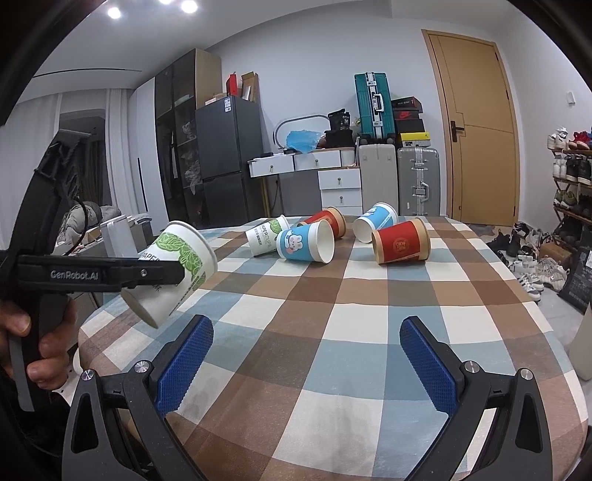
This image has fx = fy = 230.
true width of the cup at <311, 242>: 0.061 meters
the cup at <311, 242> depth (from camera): 0.362 meters
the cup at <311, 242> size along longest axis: 0.102 meters
